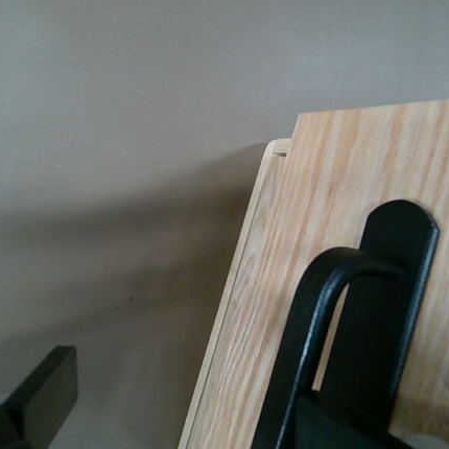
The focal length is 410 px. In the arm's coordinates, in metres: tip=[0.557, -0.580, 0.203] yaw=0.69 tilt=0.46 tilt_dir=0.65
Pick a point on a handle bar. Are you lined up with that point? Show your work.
Handle bar: at (303, 365)
Spot straight below the gripper: (100, 228)
Gap right in the image ≈ 0.021 m
Gap up in the image ≈ 0.003 m
Image right, in the arm's axes = (cos(yaw), sin(yaw)) = (cos(0.69), sin(0.69)) = (0.771, 0.637)
Image up, in the arm's axes = (-sin(yaw), cos(yaw)) = (-0.637, 0.771)
Move = gap right * image right + gap up * image up = 0.021 * (0.771, 0.637) + 0.003 * (-0.637, 0.771) = (0.014, 0.016) m
New position = tip + move = (0.557, -0.580) + (0.014, 0.016) = (0.571, -0.564) m
Distance to move = sqrt(0.014^2 + 0.016^2) = 0.021 m
Lined up (within 0.02 m)? 0.021 >= 0.02, so no
